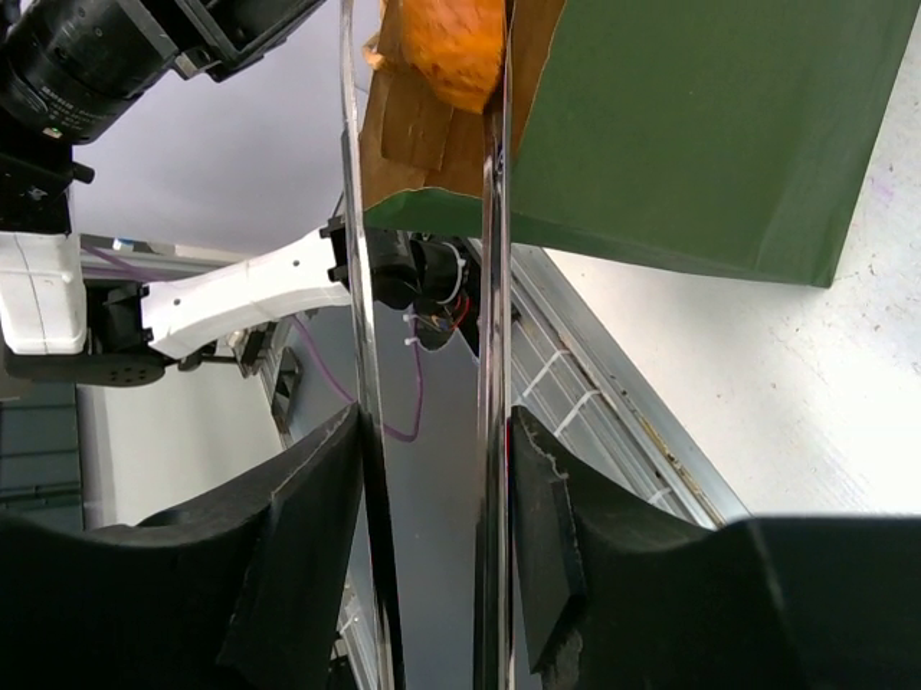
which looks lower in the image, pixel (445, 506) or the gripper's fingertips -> pixel (445, 506)
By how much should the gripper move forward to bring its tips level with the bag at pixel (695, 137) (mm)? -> 113 millimetres
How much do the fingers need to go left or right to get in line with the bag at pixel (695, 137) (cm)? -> 9 centimetres right
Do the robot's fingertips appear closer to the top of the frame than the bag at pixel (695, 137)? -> no
